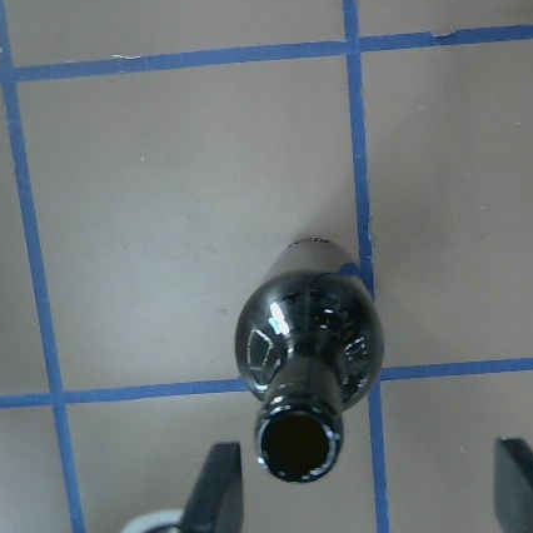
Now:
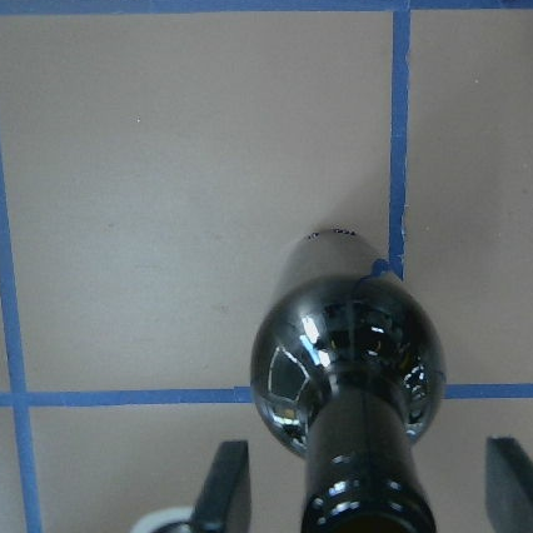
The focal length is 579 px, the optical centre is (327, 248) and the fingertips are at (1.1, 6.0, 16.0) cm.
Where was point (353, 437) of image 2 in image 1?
[295, 378]
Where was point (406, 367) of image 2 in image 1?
[349, 339]
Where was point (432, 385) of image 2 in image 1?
[371, 354]
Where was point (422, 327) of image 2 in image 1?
[365, 308]
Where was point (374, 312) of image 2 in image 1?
[326, 298]
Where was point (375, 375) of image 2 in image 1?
[324, 344]
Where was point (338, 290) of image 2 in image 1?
[299, 282]
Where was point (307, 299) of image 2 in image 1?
[274, 290]
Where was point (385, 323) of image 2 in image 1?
[335, 306]
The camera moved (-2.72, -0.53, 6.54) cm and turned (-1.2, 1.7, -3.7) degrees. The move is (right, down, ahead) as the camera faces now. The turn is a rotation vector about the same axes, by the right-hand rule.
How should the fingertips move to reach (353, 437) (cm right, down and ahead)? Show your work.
Match in image 1: (295, 378)
Lens distortion: small
Corrected for the turn = (295, 378) rotated by (1.2, -1.7, 3.7) degrees = (270, 363)
Disparity in x = 270 - 353 = -83 px
Pixels from centre = 270 - 327 = -57 px
Depth = (focal length * move right - pixels from centre * move ahead) / disparity = (579 * (-2.72) - (-57) * 6.54) / (-83) = (-1574.88 - (-372.78)) / (-83) = -1202.1 / (-83) = 14.5 cm
Right of the camera = (x - centre x) * depth / focal length = (353 - 327) * 14.5 / 579 = 0.7 cm
Down from the camera = (y - centre y) * depth / focal length = (437 - 248) * 14.5 / 579 = 4.7 cm
Offset = (right, down, depth) - fingertips = (0.7, 4.7, 14.5) - (1.1, 6.0, 16.0) = (-0.4, -1.3, -1.5) cm
Between the fingers? maybe
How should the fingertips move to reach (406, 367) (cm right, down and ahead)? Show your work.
Match in image 1: (349, 339)
Lens distortion: small
Corrected for the turn = (349, 339) rotated by (1.2, -1.7, 3.7) degrees = (326, 327)
Disparity in x = 326 - 406 = -80 px
Pixels from centre = 326 - 327 = -1 px
Depth = (focal length * move right - pixels from centre * move ahead) / disparity = (579 * (-2.72) - (-1) * 6.54) / (-80) = (-1574.88 - (-6.54)) / (-80) = -1568.34 / (-80) = 19.6 cm
Right of the camera = (x - centre x) * depth / focal length = (406 - 327) * 19.6 / 579 = 2.7 cm
Down from the camera = (y - centre y) * depth / focal length = (367 - 248) * 19.6 / 579 = 4.0 cm
Offset = (right, down, depth) - fingertips = (2.7, 4.0, 19.6) - (1.1, 6.0, 16.0) = (1.6, -2.0, 3.6) cm
Between the fingers? no
